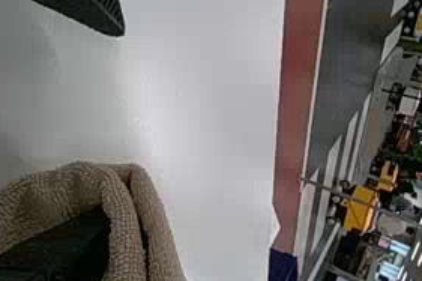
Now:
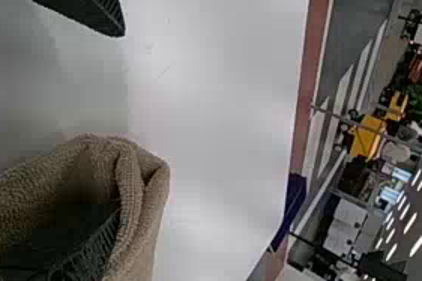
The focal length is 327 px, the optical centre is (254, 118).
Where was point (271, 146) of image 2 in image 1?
[244, 240]
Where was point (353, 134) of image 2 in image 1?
[346, 206]
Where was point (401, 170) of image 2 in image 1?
[399, 243]
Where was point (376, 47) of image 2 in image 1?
[362, 119]
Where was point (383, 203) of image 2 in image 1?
[383, 280]
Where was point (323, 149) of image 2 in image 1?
[316, 222]
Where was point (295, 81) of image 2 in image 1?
[268, 169]
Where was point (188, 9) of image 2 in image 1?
[131, 111]
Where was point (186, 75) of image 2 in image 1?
hidden
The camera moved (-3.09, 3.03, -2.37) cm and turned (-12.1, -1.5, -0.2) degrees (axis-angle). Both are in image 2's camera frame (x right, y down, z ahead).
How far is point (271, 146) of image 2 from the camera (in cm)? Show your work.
In image 1: (244, 240)
Lens distortion: small
With the camera's turn undone = (244, 240) rotated by (12.1, 1.5, 0.2) degrees = (253, 166)
Disparity in y = 166 - 146 = 20 px
Pixels from centre = 166 - 118 = 48 px
Depth = (focal length * move down - pixels from centre * move ahead) / disparity = (327 * 3.03 - 48 * (-2.37)) / 20 = (990.81 - (-113.76)) / 20 = 1104.57 / 20 = 55.2 cm
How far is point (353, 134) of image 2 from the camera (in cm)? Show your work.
In image 1: (346, 206)
Lens distortion: small
With the camera's turn undone = (346, 206) rotated by (12.1, 1.5, 0.2) degrees = (352, 136)
Disparity in y = 136 - 134 = 2 px, too small to triangulate
Estimated depth: about 549.3 cm
